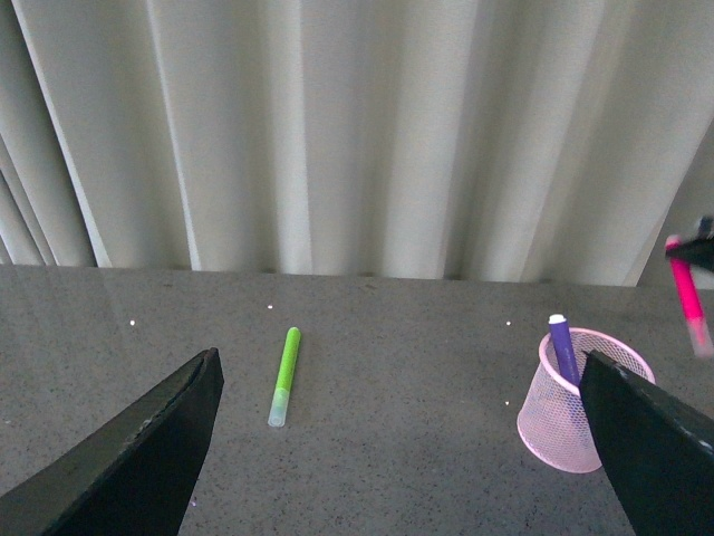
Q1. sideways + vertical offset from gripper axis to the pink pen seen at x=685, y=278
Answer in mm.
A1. Move 262 millimetres right and 115 millimetres down.

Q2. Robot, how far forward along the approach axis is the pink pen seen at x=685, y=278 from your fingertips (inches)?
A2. Approximately 9.2 inches.

